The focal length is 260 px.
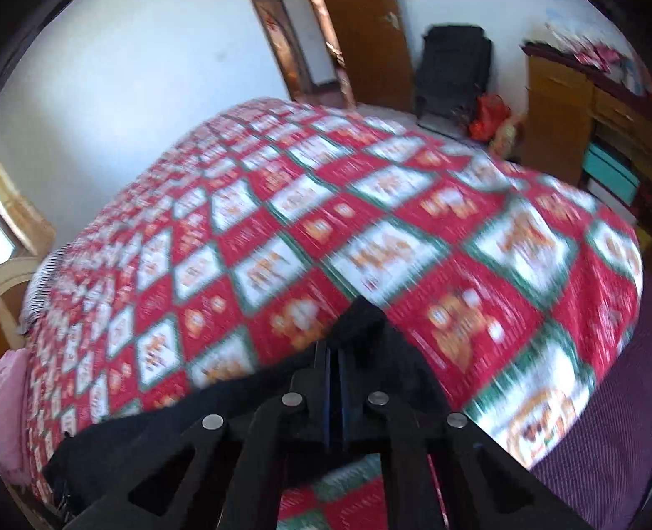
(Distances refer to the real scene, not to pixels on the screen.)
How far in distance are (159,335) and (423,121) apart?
2154 millimetres

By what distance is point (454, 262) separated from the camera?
187mm

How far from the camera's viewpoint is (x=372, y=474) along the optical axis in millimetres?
115

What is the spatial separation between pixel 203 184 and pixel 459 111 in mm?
1681

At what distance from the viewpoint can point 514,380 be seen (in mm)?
105

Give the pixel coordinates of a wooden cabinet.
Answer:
(576, 120)

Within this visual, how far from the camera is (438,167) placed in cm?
29.8

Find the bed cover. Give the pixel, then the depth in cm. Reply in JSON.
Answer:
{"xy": [369, 228], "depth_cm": 26.9}

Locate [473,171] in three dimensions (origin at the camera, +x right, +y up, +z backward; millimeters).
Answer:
(183, 119, -266)

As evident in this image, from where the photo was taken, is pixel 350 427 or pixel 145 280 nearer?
pixel 350 427

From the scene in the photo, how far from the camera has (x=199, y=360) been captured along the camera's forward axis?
0.815ft

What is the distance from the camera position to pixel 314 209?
13.44 inches

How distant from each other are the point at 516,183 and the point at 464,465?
12.53 inches

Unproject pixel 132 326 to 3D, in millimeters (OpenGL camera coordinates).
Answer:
(-319, -95, -322)

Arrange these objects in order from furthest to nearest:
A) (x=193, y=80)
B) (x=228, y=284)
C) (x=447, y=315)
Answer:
(x=193, y=80) → (x=228, y=284) → (x=447, y=315)

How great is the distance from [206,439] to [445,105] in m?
1.996

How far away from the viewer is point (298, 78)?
3.076 m

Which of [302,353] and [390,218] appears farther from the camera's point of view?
[390,218]

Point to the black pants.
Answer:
(364, 328)

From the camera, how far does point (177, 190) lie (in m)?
0.589
